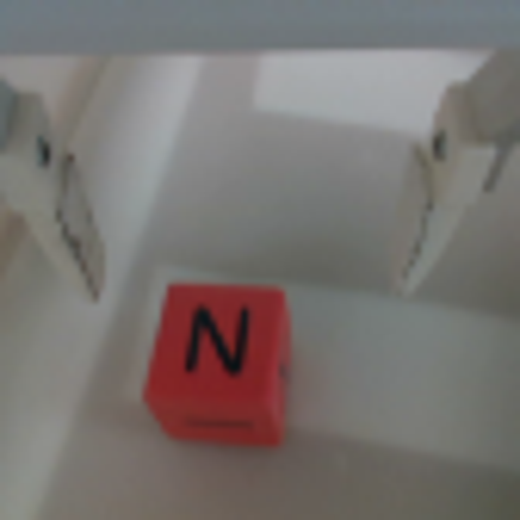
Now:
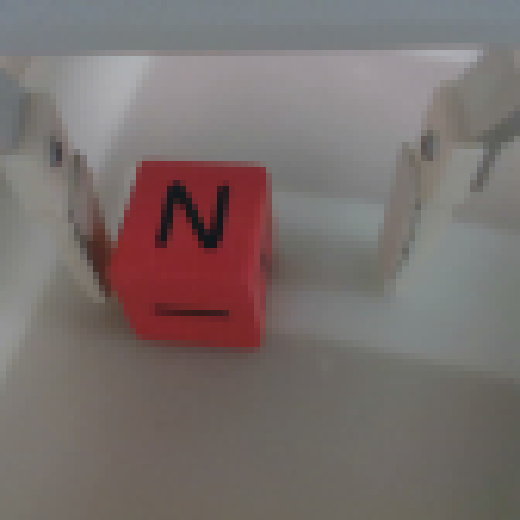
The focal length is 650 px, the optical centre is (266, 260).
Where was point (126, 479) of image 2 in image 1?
out of view
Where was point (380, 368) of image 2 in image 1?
[392, 464]
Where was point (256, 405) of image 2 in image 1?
[280, 504]
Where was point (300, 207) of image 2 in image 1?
[314, 303]
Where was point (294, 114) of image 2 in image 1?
[306, 208]
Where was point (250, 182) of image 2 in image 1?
[268, 305]
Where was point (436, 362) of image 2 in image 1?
[443, 457]
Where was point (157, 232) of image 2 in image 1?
[186, 357]
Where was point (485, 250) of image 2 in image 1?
[488, 342]
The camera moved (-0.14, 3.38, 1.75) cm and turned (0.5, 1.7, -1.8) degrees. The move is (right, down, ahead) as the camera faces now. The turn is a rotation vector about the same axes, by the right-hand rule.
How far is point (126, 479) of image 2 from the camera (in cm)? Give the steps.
In image 1: out of view, so can't triangulate
Estimated depth ≈ 15.9 cm
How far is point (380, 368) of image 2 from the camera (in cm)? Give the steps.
In image 1: (392, 464)
Lens distortion: small
Corrected for the turn = (392, 464) rotated by (-0.5, -1.7, 1.8) degrees = (366, 473)
Parallax in y = 473 - 368 = 105 px
Pixels from centre = 473 - 260 = 213 px
Depth = (focal length * move down - pixels from centre * move ahead) / parallax = (650 * 3.38 - 213 * 1.75) / 105 = (2197 - 372.75) / 105 = 1824.25 / 105 = 17.4 cm
